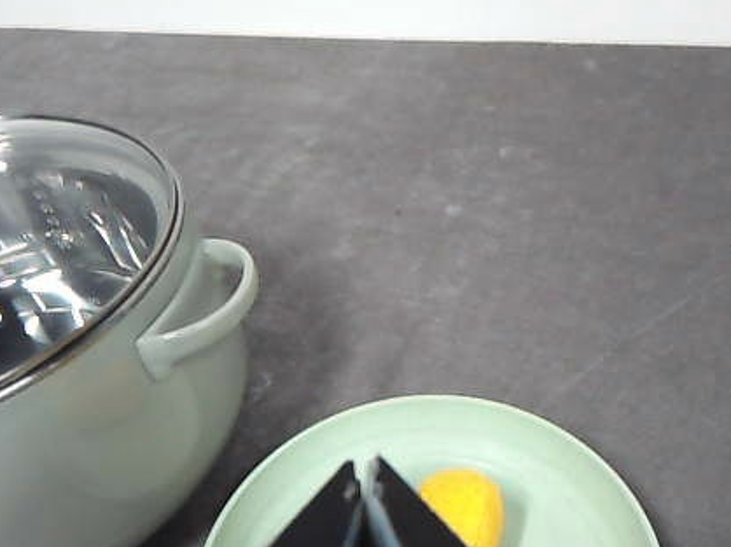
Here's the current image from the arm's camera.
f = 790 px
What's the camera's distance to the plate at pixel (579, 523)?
Roughly 14.0 in from the viewpoint.
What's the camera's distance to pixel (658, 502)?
Roughly 14.5 in from the viewpoint.
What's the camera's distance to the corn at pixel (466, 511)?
Roughly 13.1 in from the viewpoint.
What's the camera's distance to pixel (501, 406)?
Roughly 15.4 in from the viewpoint.
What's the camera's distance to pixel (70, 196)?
Roughly 17.7 in from the viewpoint.
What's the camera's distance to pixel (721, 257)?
Roughly 19.5 in from the viewpoint.
